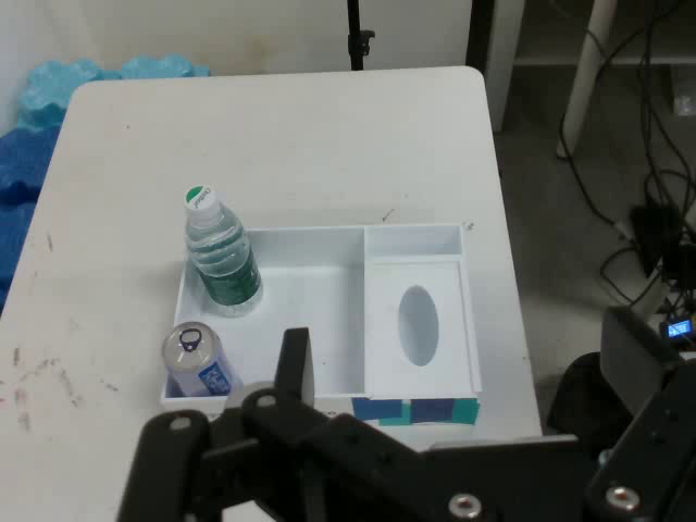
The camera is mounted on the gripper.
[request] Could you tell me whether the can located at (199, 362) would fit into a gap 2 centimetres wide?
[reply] No
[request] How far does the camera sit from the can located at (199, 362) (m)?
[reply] It's 0.570 metres away.
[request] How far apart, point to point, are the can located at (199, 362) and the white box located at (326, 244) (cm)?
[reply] About 21.6 centimetres.
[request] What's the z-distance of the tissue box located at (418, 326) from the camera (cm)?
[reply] Close to 64.4 centimetres.
